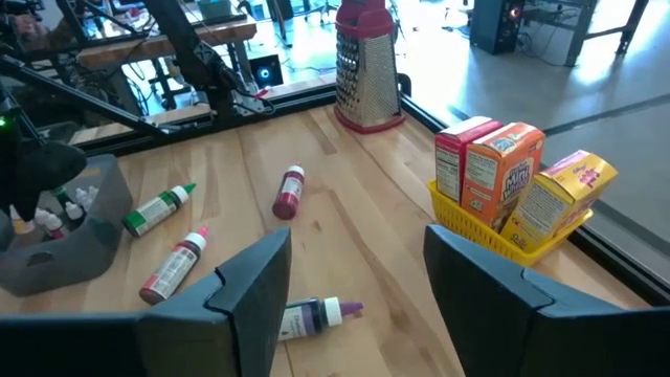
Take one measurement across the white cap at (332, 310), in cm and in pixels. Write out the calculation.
Real size ≈ 2.7 cm
Endpoints: (330, 297), (336, 325)
Apparent size = sqrt((336 - 330)^2 + (325 - 297)^2) = 29 px
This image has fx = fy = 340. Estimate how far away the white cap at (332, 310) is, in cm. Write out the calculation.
Distance = focal length * real size / apparent size = 340 * 2.7 / 29 = 31.7 cm
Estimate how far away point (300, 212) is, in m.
0.507
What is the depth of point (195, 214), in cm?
52.8
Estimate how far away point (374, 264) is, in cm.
41.8
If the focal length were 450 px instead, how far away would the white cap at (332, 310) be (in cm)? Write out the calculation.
Distance = focal length * real size / apparent size = 450 * 2.7 / 29 = 41.9 cm
